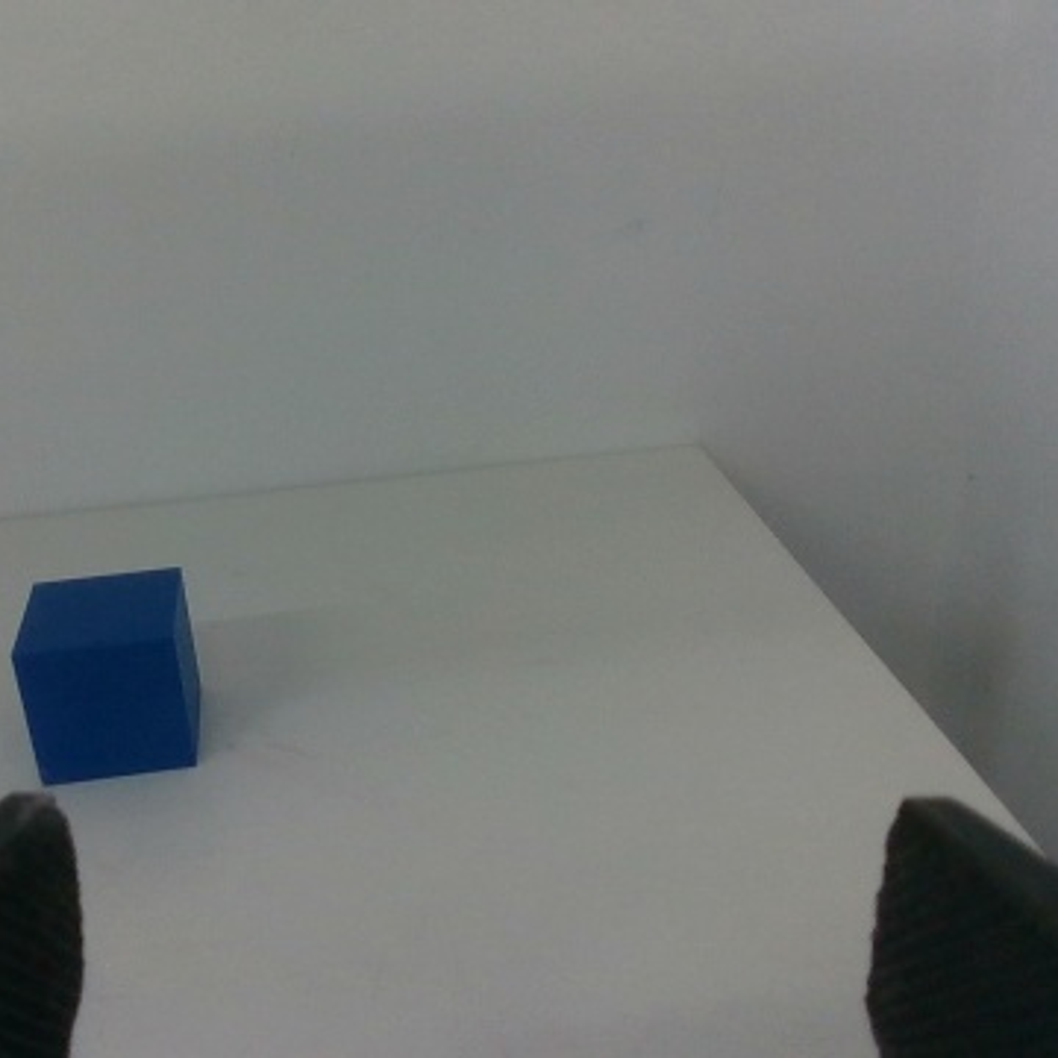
the blue cube width, estimated (centimeters): 5.6
